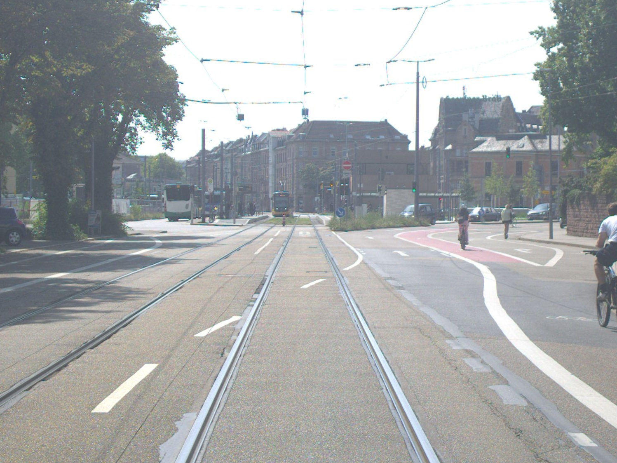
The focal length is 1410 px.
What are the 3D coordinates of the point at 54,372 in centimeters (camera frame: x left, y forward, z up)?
(229, 1280, -127)

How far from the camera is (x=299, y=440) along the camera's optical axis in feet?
30.3

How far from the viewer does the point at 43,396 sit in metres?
11.2

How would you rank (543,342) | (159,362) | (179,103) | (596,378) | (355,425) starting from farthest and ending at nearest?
(179,103) > (543,342) > (159,362) > (596,378) > (355,425)

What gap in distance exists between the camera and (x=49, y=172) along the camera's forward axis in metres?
62.0

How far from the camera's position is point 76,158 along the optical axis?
2386 inches

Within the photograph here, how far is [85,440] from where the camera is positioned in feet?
30.5

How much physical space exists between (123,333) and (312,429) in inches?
290

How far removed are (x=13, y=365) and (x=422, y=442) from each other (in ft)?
17.4

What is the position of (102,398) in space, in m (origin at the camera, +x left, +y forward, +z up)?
(1.61, 11.07, -1.30)

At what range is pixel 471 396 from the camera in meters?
11.3

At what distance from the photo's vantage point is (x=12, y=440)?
30.3 ft

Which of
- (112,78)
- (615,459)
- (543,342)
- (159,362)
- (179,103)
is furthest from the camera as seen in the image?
(179,103)

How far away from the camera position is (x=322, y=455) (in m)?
8.71

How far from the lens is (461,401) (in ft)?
36.3

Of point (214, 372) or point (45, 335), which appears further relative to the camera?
point (45, 335)

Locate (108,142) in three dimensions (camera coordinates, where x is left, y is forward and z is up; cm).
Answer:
(1044, 7374, 462)

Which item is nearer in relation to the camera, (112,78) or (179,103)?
(112,78)

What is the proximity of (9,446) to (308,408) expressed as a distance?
8.43 ft

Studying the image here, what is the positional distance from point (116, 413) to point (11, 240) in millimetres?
36634

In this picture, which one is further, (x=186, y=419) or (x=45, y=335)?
(x=45, y=335)

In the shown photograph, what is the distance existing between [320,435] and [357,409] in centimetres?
124

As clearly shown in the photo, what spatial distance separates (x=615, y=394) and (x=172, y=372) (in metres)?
3.89
